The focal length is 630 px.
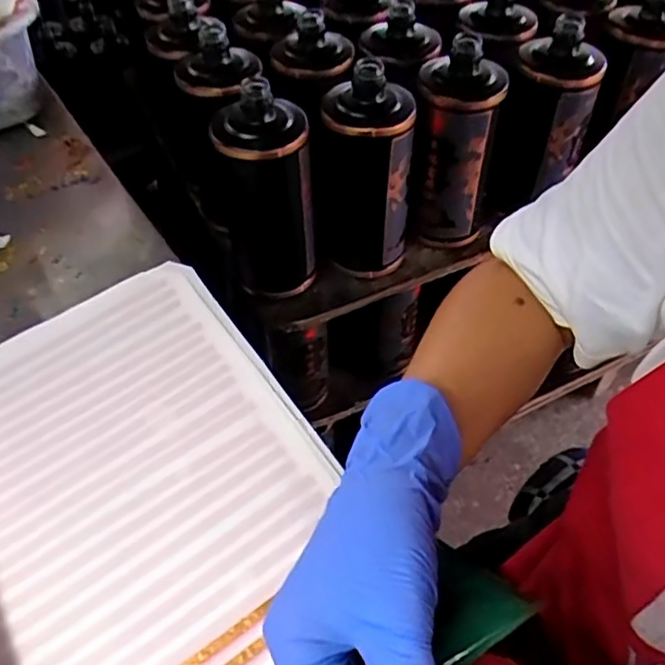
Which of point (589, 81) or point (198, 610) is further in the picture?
point (589, 81)

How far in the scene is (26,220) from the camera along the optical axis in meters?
0.564

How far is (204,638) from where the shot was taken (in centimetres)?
31.9

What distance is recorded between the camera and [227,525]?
356 mm

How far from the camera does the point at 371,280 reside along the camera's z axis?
0.618m

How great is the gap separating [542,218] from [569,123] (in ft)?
0.942

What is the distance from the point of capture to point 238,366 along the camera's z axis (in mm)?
422

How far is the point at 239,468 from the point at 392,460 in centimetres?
14.5

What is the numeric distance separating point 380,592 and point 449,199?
1.474ft

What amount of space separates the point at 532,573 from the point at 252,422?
214 mm

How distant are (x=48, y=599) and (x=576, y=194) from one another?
35.2 centimetres

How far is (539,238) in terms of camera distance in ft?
1.144

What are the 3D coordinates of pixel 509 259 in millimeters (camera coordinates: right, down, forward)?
(104, -43, 368)

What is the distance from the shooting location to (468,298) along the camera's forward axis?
0.365 metres

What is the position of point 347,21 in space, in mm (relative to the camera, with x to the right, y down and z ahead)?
(15, -315, 637)

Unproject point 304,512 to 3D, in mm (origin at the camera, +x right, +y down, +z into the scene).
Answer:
(-16, 102, 355)

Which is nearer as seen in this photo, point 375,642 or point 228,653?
point 375,642

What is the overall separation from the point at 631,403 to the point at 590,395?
0.429 meters

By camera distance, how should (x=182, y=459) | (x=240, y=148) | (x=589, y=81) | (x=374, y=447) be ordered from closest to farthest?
(x=374, y=447), (x=182, y=459), (x=240, y=148), (x=589, y=81)

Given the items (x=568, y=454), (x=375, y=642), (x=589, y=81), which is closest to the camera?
(x=375, y=642)

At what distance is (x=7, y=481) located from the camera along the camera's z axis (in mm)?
385

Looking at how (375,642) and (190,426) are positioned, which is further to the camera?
(190,426)

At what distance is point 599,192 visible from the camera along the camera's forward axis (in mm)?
308
